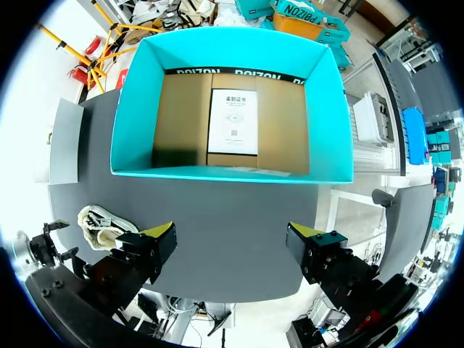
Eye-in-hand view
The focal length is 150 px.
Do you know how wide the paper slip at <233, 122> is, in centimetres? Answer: roughly 10.9 centimetres
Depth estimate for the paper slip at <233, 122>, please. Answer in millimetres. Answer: Around 346 millimetres.
